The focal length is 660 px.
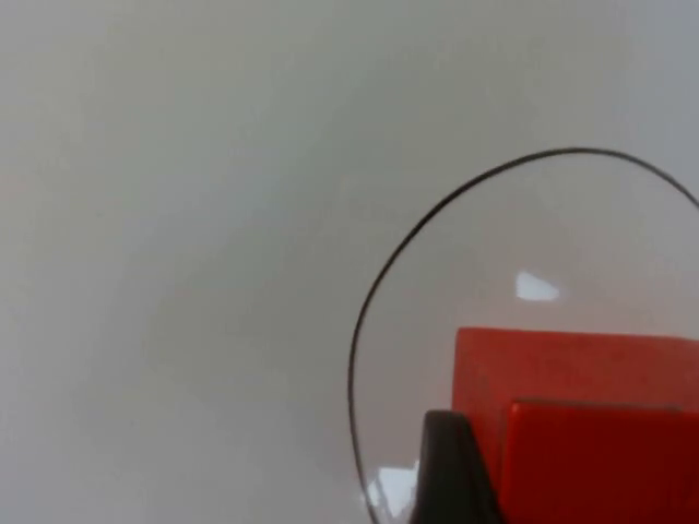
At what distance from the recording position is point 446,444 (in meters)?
0.10

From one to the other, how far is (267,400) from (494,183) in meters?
0.06

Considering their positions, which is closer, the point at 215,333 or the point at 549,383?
the point at 549,383

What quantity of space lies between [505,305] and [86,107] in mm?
92

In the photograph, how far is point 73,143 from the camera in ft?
0.44

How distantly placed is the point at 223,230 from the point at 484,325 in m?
0.06

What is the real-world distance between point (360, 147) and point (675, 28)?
0.212 feet

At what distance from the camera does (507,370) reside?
4.09 inches

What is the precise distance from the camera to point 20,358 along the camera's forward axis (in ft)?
0.45

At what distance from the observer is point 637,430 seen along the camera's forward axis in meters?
0.09

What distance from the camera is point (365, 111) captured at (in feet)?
0.43

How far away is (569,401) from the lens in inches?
3.49

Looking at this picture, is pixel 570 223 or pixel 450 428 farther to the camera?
pixel 570 223

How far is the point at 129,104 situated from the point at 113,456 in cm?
7.2

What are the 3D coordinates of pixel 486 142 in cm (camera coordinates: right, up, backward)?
(2.7, 2.7, -13.2)

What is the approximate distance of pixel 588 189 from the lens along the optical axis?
13.2 centimetres

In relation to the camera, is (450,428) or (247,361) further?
(247,361)

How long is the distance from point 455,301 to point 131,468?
7.5 cm

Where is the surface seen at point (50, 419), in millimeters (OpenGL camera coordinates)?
(-61, -29, -138)

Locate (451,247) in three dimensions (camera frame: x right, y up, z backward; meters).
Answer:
(0.021, 0.007, -0.133)

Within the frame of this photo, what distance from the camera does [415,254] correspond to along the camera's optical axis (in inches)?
5.26
